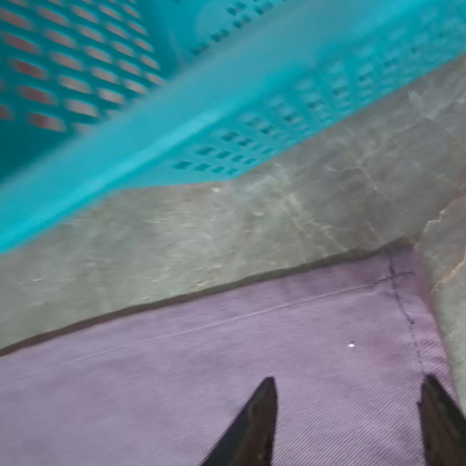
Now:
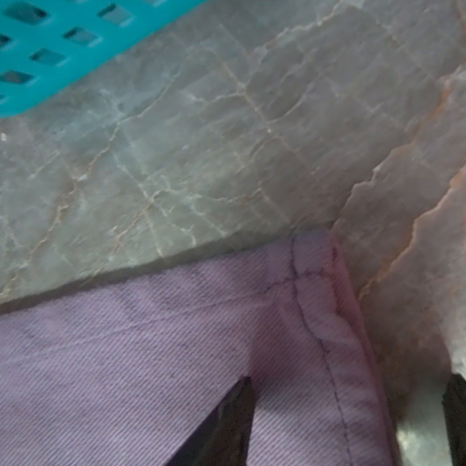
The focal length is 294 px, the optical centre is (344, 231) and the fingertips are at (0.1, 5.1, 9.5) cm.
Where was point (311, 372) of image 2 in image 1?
[401, 339]
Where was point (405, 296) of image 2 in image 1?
[461, 293]
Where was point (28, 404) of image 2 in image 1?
[214, 355]
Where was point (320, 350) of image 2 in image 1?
[408, 323]
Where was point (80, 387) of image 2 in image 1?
[248, 345]
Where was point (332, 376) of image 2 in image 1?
[415, 340]
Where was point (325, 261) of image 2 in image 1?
[413, 265]
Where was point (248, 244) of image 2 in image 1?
[360, 256]
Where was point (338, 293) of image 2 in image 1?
[421, 286]
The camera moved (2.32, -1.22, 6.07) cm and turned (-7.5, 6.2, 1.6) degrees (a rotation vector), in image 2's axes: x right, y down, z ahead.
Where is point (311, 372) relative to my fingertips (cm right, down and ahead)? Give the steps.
Match in image 1: (401, 339)
Lens distortion: small
With the camera's turn undone = (401, 339) rotated by (7.5, -6.2, -1.6) degrees = (369, 295)
Shift in y = 295 - 372 = -77 px
Pixels from centre = 295 - 231 = 64 px
Depth = (focal length * move down - pixels from centre * move ahead) / shift = (294 * (-1.22) - 64 * 6.07) / (-77) = (-358.68 - 388.48) / (-77) = -747.16 / (-77) = 9.7 cm
Right of the camera ~ -1.1 cm
Down from the camera ~ 4.4 cm
Offset = (right, down, depth) - fingertips = (-1.1, 4.4, 9.7) - (0.1, 5.1, 9.5) = (-1.2, -0.7, 0.2) cm
Between the fingers? yes
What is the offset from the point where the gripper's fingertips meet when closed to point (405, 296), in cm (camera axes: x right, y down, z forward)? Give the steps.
Match in image 1: (461, 293)
Lens distortion: small
With the camera's turn undone = (461, 293) rotated by (7.5, -6.2, -1.6) degrees = (425, 249)
Shift in y = 249 - 296 = -47 px
Pixels from centre = 249 - 231 = 18 px
Depth = (focal length * move down - pixels from centre * move ahead) / shift = (294 * (-1.22) - 18 * 6.07) / (-47) = (-358.68 - 109.26) / (-47) = -467.94 / (-47) = 10.0 cm
Right of the camera = (x - centre x) * depth / focal length = (405 - 344) * 10.0 / 294 = 2.1 cm
Down from the camera = (y - centre y) * depth / focal length = (296 - 231) * 10.0 / 294 = 2.2 cm
Offset = (right, down, depth) - fingertips = (2.1, 2.2, 10.0) - (0.1, 5.1, 9.5) = (2.0, -2.9, 0.5) cm
Between the fingers? no
